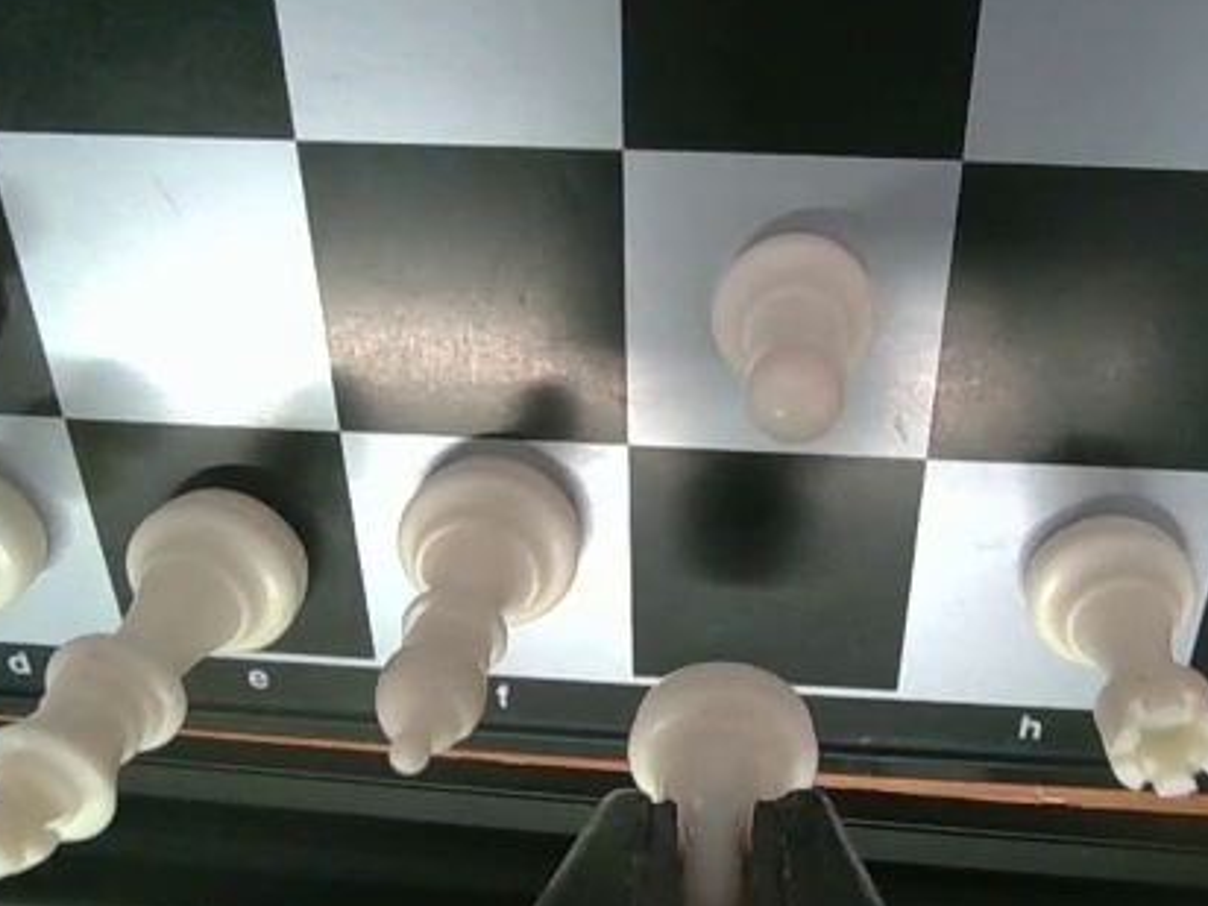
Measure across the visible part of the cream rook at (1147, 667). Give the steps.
Real size ≈ 3.0 cm
Opposite edges: (1074, 519), (1203, 778)
Size in the image = √((1203 - 1074)² + (778 - 519)²) = 289 px
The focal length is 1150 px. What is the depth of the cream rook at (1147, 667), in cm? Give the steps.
Depth = focal length · real size / size in the image = 1150 · 3.0 / 289 = 11.9 cm
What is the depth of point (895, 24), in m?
0.100
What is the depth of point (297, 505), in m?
0.130
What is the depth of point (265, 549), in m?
0.126
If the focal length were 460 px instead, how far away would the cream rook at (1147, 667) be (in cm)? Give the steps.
Depth = focal length · real size / size in the image = 460 · 3.0 / 289 = 4.8 cm
